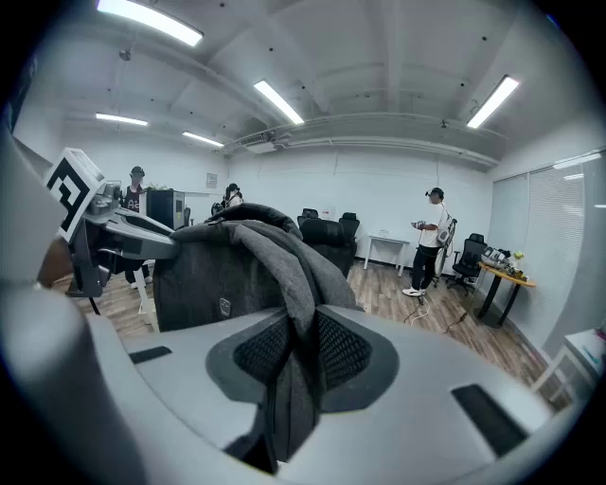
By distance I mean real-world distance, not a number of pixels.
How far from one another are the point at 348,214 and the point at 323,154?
1.78 m

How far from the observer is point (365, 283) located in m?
2.26

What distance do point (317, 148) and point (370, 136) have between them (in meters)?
1.54

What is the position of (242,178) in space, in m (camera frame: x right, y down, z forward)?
(-2.351, -2.213, 4.894)

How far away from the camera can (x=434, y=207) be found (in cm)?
248.5

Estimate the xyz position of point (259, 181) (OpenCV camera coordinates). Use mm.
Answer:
(-1544, -1899, 4533)

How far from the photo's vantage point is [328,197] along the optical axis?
11.772ft

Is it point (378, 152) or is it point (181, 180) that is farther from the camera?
point (181, 180)

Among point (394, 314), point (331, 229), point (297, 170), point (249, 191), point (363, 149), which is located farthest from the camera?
point (249, 191)

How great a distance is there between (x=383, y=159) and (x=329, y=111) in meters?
1.75

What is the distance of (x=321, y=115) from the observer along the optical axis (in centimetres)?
290.3

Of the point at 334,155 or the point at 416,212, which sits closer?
the point at 416,212

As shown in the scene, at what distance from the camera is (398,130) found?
238.4cm

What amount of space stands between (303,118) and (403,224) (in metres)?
3.09

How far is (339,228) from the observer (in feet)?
3.19

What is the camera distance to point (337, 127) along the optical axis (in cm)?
295.1

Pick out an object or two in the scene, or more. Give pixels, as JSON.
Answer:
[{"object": "bag", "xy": [213, 275]}]

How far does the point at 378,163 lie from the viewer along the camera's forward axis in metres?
2.97
